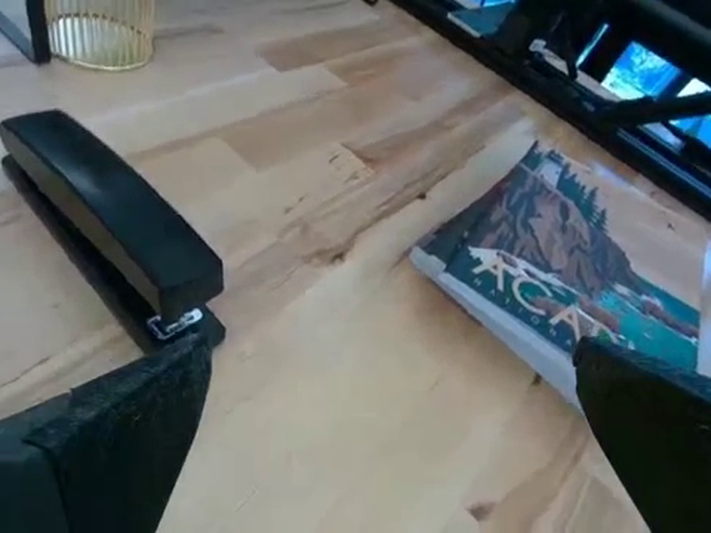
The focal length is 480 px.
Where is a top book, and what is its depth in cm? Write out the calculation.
Location: (563, 259)
Opposite edges: (491, 187), (695, 365)
Size in pixels = sqrt((695 - 491)**2 + (365 - 187)**2) = 271 px
Real size ~ 16.9 cm
Depth = focal length * real size / size in pixels = 480 * 16.9 / 271 = 29.9 cm
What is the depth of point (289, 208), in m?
0.318
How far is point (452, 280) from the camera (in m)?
0.276
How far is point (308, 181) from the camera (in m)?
0.342
